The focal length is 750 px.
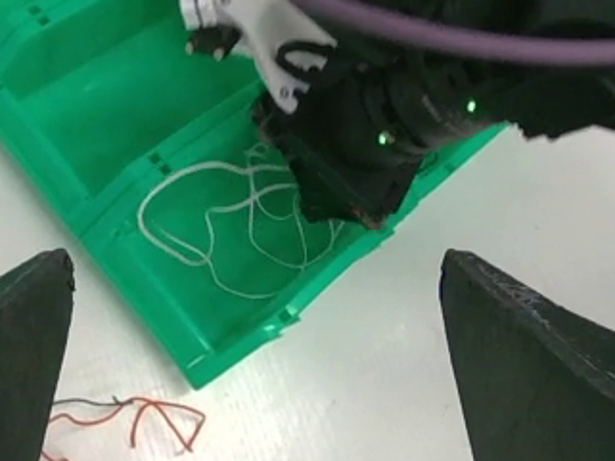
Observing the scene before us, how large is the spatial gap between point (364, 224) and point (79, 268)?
0.632 feet

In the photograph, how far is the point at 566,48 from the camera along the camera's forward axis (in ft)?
0.88

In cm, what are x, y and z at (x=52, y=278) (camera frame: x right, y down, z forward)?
(-4.6, 0.9, 13.4)

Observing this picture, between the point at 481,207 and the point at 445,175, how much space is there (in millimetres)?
101

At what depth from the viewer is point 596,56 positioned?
0.867 ft

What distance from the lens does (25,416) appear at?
12.1 centimetres

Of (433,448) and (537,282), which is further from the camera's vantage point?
(537,282)

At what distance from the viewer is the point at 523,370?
4.28 inches

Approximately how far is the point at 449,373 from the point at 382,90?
0.865ft

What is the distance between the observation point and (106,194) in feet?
1.48

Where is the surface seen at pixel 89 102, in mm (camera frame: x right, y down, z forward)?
(-154, -90, 516)

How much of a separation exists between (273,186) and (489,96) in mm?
254

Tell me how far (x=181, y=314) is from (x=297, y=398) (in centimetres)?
10.6

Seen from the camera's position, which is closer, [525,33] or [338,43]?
[525,33]

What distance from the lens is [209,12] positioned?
0.37 meters

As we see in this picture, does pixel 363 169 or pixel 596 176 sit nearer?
pixel 363 169

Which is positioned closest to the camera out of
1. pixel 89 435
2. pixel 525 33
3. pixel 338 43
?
pixel 525 33

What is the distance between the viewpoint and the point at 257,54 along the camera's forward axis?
38.4 centimetres

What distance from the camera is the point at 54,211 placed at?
1.520 ft

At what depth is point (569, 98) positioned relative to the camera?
0.29 m

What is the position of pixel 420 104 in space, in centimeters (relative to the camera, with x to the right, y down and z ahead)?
(5.1, -5.7, 34.0)

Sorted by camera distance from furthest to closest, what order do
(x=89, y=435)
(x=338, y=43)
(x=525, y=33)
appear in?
(x=89, y=435) > (x=338, y=43) > (x=525, y=33)
